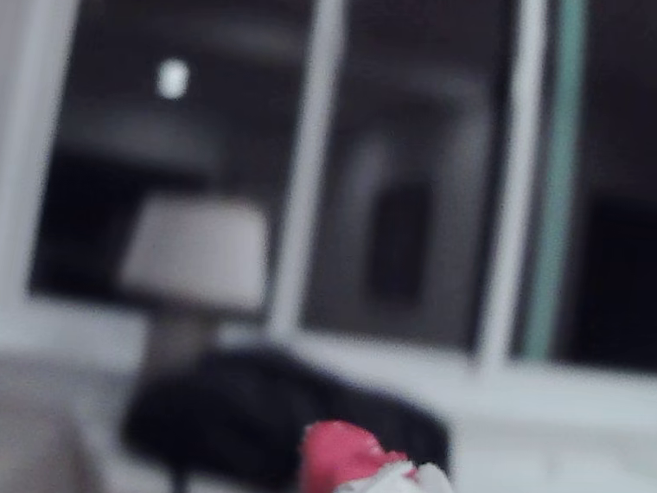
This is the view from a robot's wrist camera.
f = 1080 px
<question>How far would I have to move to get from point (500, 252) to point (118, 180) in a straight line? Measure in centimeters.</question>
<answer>71.5 centimeters.</answer>
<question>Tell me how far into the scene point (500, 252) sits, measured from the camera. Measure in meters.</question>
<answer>1.974 meters.</answer>
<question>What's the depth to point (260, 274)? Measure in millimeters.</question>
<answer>1522 millimeters.</answer>
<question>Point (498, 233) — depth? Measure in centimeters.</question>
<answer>197.7 centimeters.</answer>
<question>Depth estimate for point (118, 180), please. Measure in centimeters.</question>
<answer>177.2 centimeters.</answer>
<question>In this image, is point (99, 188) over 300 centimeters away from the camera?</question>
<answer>No.</answer>
